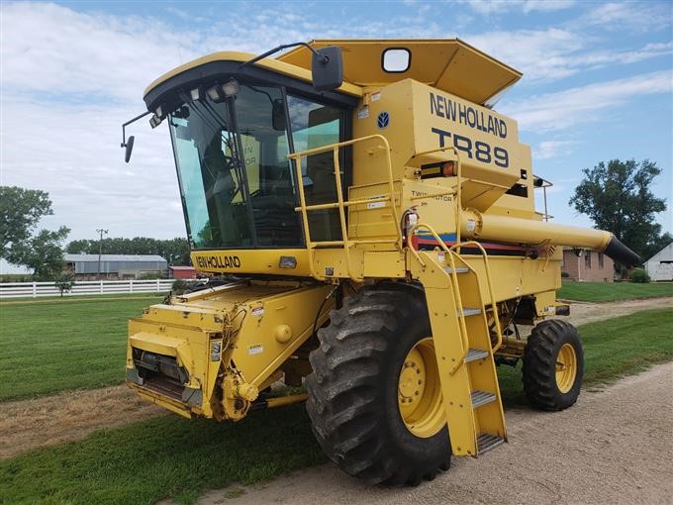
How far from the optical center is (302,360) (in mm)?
5184

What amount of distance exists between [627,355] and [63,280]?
92.4 feet

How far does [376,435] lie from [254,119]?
2.79 m

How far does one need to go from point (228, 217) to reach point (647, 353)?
829 cm

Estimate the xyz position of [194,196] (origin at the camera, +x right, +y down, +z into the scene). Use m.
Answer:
(-1.45, -0.57, 5.43)

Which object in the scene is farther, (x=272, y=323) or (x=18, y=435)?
(x=18, y=435)

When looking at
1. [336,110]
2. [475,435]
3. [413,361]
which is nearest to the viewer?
[475,435]

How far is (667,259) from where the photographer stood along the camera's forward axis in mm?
64688

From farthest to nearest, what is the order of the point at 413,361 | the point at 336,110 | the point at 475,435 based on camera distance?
the point at 336,110
the point at 413,361
the point at 475,435

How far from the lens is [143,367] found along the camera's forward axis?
479 centimetres

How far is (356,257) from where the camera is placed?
175 inches

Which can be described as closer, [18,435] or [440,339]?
[440,339]

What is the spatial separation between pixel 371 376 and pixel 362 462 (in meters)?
0.61

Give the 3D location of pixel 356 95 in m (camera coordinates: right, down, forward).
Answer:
(0.20, -1.54, 5.22)

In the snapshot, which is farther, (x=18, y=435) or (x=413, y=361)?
(x=18, y=435)

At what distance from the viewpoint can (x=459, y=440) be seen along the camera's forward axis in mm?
3684

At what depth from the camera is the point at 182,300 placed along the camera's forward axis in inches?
207

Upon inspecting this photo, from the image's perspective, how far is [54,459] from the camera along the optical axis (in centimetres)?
457

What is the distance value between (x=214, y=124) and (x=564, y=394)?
5000mm

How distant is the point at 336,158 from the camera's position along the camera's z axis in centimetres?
428

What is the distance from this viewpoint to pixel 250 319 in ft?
13.9

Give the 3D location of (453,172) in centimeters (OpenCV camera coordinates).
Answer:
(103, -70, 467)

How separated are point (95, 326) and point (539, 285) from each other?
39.7 ft
